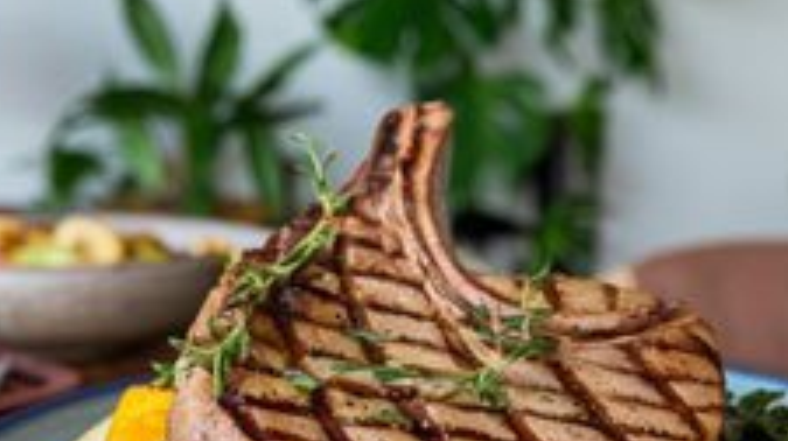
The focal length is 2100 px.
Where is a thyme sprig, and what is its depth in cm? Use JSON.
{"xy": [457, 383], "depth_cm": 60.5}
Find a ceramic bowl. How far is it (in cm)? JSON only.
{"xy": [64, 292], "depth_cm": 93.1}
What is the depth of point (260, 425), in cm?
58.2
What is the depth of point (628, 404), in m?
0.60
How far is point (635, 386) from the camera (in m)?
0.61
